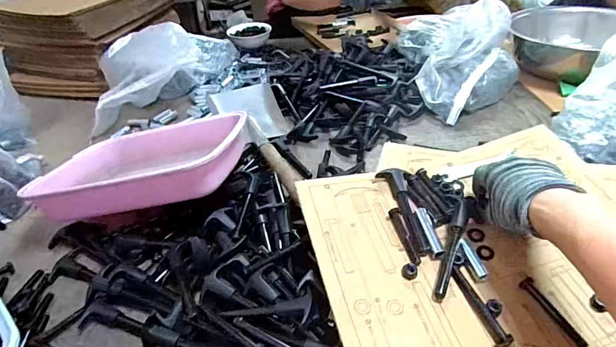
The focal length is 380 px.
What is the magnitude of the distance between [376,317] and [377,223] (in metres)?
0.12

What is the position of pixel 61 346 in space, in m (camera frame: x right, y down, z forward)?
(-0.292, 0.205, 0.461)

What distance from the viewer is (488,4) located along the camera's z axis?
0.87 metres

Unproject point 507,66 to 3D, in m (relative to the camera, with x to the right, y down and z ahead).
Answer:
(0.462, -0.247, 0.884)

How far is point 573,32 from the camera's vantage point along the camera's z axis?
3.368ft

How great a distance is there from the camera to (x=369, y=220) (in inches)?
18.97

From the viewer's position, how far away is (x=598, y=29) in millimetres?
1002

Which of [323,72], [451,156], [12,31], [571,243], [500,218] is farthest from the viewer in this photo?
[12,31]

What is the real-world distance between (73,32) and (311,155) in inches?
29.71

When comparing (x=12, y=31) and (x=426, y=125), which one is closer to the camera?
(x=426, y=125)

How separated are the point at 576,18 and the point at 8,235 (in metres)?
1.36

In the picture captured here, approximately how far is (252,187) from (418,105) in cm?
44.6

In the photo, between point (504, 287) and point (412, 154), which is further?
point (412, 154)

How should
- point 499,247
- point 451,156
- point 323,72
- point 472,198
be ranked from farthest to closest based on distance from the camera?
1. point 323,72
2. point 451,156
3. point 472,198
4. point 499,247

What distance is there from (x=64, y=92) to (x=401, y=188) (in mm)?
945

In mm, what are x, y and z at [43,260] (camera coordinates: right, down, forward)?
(-395, 129, 582)

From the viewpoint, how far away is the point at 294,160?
2.389ft

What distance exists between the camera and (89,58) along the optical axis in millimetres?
1038

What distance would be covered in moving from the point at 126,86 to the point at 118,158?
7.18 inches

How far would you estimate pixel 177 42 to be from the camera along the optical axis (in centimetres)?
83.6

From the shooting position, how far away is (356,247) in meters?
0.45

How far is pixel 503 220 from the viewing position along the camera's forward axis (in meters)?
0.40
